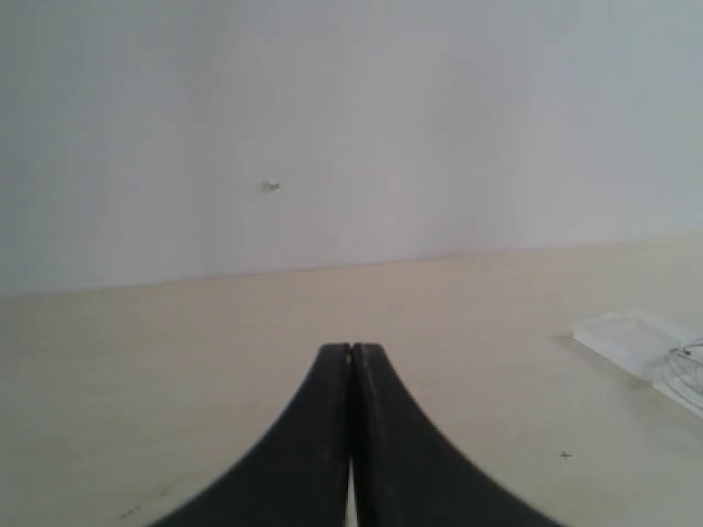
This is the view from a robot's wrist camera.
Where along the depth axis is the spot at pixel [461, 422], counting from the camera in cm? Number only. 46.3
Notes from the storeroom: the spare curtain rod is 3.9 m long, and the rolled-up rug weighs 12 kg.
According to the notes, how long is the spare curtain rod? 3.9 m
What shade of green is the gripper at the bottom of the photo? Black
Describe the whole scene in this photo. A mostly empty beige surface stretches back to a plain pale wall. A dark gripper points in from the bottom edge, and a clear or whitish flat item with thin wiry loops on it is partly visible at the right edge. The lighting is rather dim.
Measure the straight-line distance from the spot at pixel [308, 240] to the point at [626, 335]. Measure in cm. Number only. 39.8
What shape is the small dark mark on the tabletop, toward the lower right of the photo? Cross
Does the camera see the spot at pixel [417, 430] at a greater distance than the point at [626, 335]? no
